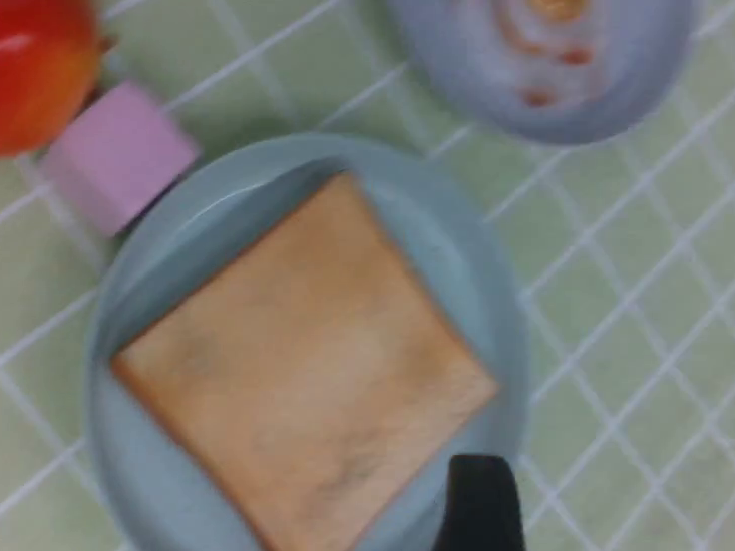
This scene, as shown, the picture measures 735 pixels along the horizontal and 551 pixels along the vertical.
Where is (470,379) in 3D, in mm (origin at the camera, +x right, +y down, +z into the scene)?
(43, 43, 376)

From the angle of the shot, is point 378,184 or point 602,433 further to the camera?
point 602,433

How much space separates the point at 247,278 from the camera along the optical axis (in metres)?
0.34

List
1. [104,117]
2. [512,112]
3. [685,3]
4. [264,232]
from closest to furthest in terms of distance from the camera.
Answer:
[104,117]
[264,232]
[512,112]
[685,3]

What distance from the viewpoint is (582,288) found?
0.44 m

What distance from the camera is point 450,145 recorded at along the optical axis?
418 millimetres

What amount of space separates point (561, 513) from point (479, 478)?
0.33m

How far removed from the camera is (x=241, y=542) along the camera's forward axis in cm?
34.5

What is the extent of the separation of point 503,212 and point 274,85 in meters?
0.12

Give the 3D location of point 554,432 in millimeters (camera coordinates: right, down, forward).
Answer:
(87, 73, 421)

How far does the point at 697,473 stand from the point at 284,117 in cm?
27.1

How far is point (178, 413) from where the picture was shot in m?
0.32

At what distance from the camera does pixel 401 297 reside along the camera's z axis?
0.37 m

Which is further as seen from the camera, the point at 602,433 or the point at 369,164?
the point at 602,433

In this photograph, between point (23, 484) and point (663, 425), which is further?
point (663, 425)

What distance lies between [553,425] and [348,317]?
0.417 feet

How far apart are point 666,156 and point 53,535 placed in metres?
0.35

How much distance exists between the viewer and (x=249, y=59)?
377 mm

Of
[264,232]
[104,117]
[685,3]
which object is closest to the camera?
[104,117]

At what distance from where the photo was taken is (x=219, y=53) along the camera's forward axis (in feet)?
1.22

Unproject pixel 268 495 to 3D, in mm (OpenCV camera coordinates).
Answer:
(-37, 81, 333)

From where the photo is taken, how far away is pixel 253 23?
380mm

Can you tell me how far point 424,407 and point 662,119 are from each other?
0.22 metres
